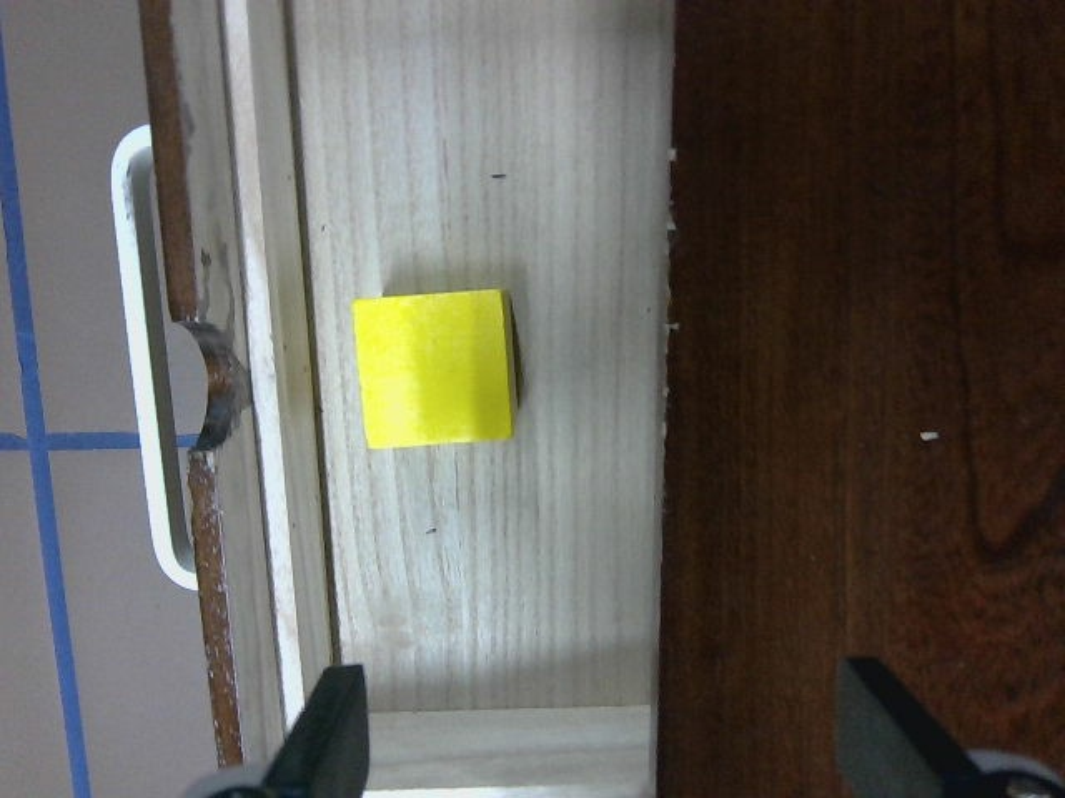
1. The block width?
0.05 metres.
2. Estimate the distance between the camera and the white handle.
0.26 metres.
